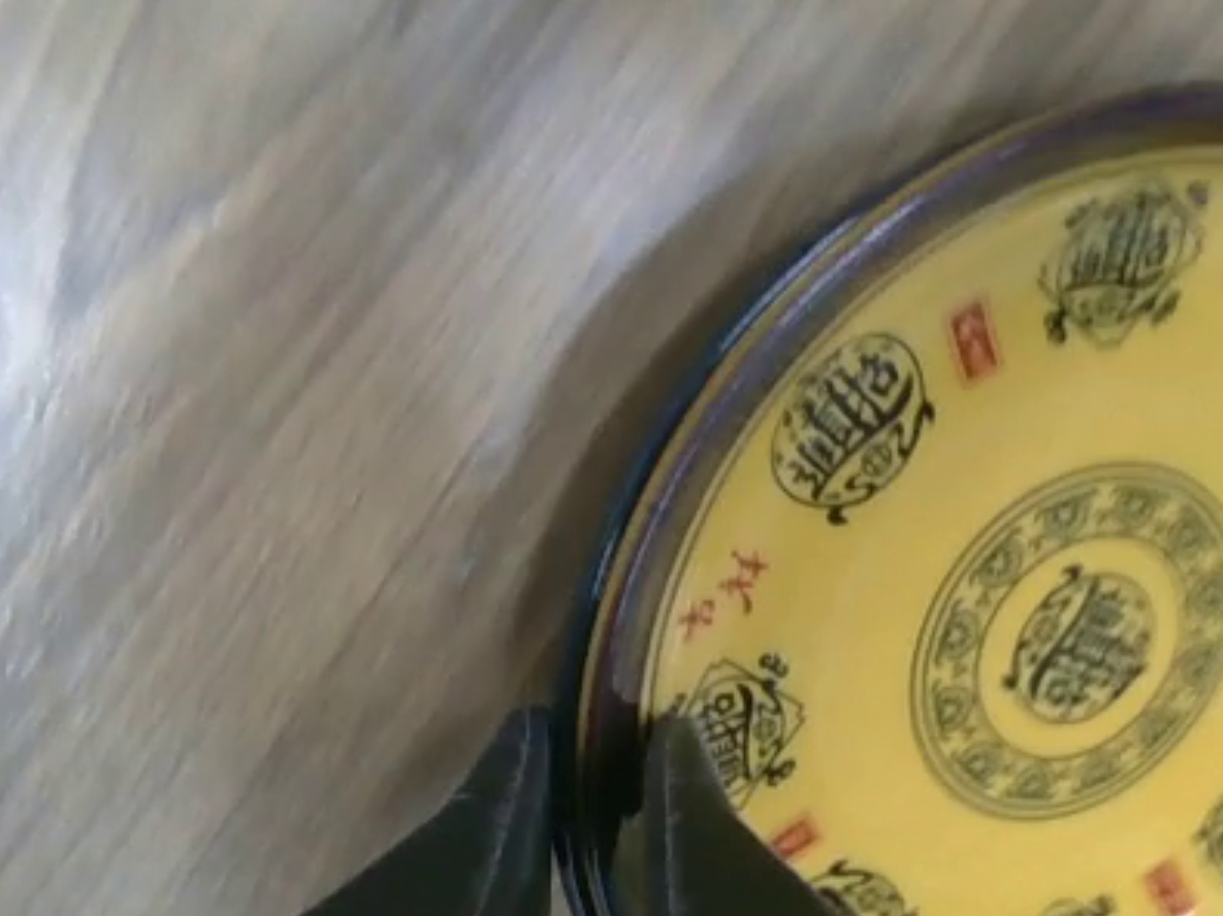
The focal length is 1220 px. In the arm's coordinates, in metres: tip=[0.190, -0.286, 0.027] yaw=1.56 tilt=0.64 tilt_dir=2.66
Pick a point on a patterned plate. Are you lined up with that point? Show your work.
Patterned plate: pixel (1094, 558)
Where the gripper would land if lowered vertically: (578, 702)
Error right in the picture ≈ 0.072 m
Error up in the picture ≈ 0.016 m
Picture right, in the arm's axes = (cos(yaw), sin(yaw)) = (cos(1.56), sin(1.56)) = (0.011, 1.000)
Picture up, in the arm's axes = (-sin(yaw), cos(yaw)) = (-1.000, 0.011)
Move = error right × picture right + error up × picture up = 0.072 × (0.011, 1.000) + 0.016 × (-1.000, 0.011) = (-0.015, 0.072) m
Goal = tip + move = (0.190, -0.286) + (-0.015, 0.072) = (0.175, -0.214) m
Length of the move = √((-0.015)² + 0.072²) = 0.074 m
Lined up (within 0.02 m)? 0.074 ≥ 0.02, so no
